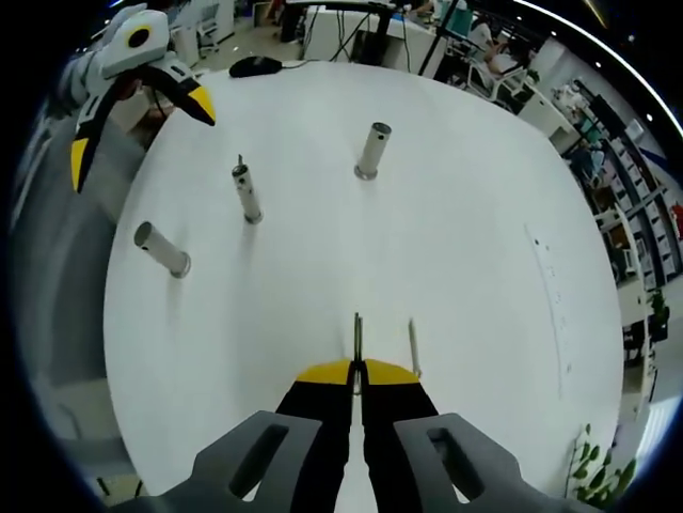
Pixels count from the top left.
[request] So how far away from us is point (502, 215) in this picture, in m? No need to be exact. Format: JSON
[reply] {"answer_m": 0.27}
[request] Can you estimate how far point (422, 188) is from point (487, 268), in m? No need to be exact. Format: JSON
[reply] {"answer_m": 0.12}
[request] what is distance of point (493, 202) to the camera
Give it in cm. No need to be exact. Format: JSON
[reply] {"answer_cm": 27}
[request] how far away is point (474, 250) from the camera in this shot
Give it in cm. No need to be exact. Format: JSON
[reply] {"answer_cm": 23}
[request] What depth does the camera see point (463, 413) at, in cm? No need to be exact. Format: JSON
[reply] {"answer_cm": 16}
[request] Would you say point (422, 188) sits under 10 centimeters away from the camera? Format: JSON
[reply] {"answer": false}
